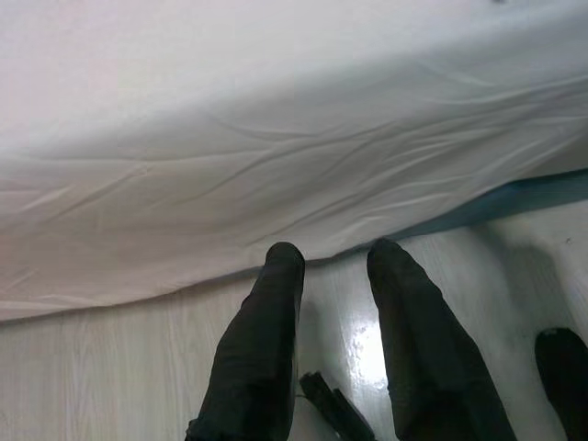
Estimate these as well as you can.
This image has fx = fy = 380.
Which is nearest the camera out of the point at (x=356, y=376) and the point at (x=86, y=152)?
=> point at (x=86, y=152)
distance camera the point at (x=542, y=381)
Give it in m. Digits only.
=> 0.508
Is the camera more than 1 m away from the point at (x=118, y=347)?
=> No.
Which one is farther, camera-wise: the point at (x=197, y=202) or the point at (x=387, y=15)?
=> point at (x=197, y=202)
